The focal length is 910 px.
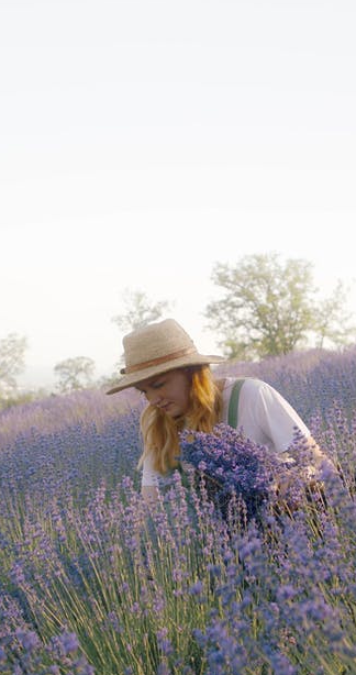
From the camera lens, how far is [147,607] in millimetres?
2653

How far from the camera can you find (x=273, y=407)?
11.5ft

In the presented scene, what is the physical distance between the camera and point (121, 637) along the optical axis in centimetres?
278

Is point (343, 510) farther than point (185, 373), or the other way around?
point (185, 373)

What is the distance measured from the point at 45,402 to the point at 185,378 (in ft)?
24.3

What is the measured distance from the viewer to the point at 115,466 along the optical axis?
17.3 feet

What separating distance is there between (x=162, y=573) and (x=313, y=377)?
4.52 m

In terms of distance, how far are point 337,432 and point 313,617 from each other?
2355mm

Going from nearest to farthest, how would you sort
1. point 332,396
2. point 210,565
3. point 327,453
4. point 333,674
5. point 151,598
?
1. point 333,674
2. point 210,565
3. point 151,598
4. point 327,453
5. point 332,396

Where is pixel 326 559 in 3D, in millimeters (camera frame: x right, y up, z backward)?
(368, -547, -2219)

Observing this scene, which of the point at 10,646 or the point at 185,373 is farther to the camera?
the point at 185,373

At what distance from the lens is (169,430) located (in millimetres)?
3698

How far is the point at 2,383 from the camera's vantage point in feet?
85.6

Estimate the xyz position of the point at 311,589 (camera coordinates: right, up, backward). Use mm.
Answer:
(284, -537, -1909)

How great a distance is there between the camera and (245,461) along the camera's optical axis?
10.6ft

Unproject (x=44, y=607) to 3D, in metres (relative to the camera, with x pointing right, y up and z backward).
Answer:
(-0.43, -0.87, -2.88)

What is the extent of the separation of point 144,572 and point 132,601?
0.68 ft

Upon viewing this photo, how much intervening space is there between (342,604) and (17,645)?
0.95 m

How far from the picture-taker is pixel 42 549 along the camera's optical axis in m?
3.11

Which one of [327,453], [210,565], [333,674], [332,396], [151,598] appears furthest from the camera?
[332,396]

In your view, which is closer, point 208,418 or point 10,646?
point 10,646

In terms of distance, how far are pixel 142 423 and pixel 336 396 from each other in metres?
2.49

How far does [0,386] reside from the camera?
2597 cm
